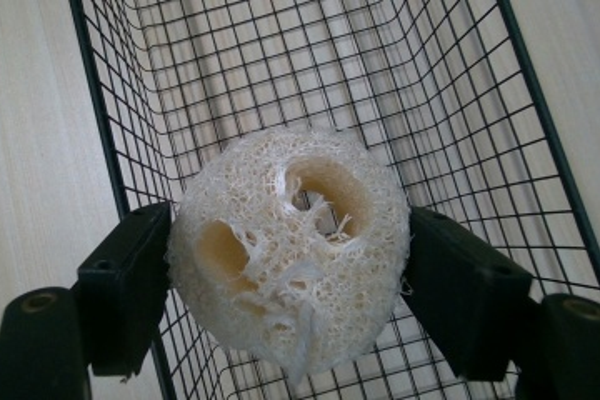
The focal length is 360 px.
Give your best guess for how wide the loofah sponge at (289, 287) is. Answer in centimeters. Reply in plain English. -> The loofah sponge at (289, 287): about 5 centimetres.
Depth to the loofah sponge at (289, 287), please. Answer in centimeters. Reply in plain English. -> That's 8 centimetres.
